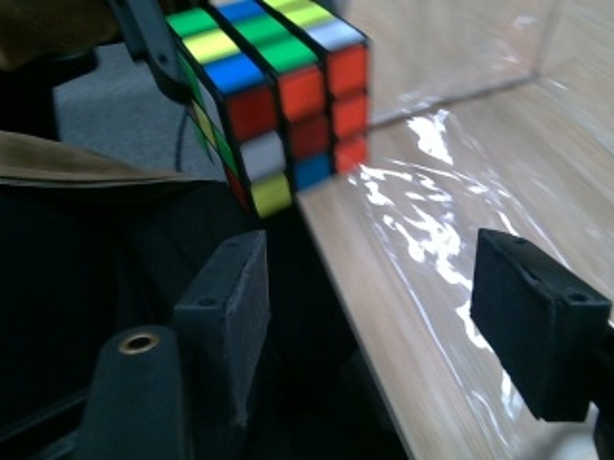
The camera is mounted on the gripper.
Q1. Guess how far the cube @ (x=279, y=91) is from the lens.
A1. 12.8 cm

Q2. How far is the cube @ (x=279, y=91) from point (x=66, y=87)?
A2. 156.8 cm

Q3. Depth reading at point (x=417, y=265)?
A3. 25.2 cm

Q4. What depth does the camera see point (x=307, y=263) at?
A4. 35.6 cm

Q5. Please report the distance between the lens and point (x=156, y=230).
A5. 34.8 cm

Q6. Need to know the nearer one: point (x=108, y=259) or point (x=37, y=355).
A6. Point (x=37, y=355)

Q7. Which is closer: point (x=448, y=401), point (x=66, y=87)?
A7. Point (x=448, y=401)

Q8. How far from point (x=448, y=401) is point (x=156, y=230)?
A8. 25.5 cm

